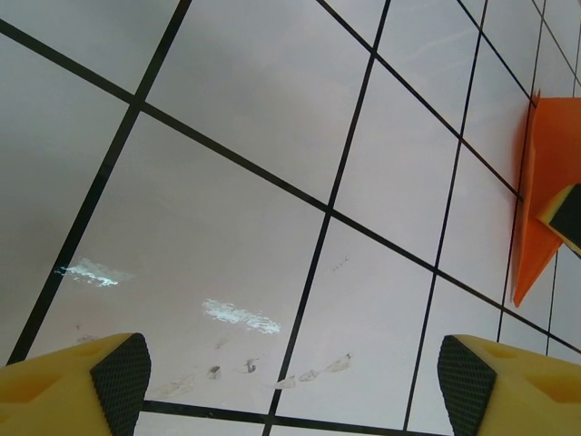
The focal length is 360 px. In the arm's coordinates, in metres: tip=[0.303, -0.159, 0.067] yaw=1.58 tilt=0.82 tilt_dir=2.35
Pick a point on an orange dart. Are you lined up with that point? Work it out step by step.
Orange dart: pixel (537, 204)
Where the gripper would land if lowered vertically: (201, 316)
Error right in the image ≈ 0.293 m
Error up in the image ≈ 0.062 m
Image right, in the arm's axes = (cos(yaw), sin(yaw)) = (cos(1.58), sin(1.58)) = (-0.009, 1.000)
Image up, in the arm's axes = (-sin(yaw), cos(yaw)) = (-1.000, -0.009)
Move = error right · image right + error up · image up = 0.293 · (-0.009, 1.000) + 0.062 · (-1.000, -0.009) = (-0.065, 0.292) m
Goal = tip + move = (0.303, -0.159) + (-0.065, 0.292) = (0.238, 0.133) m
Length of the move = √((-0.065)² + 0.292²) = 0.299 m
Lined up (within 0.02 m)? 0.299 ≥ 0.02, so no
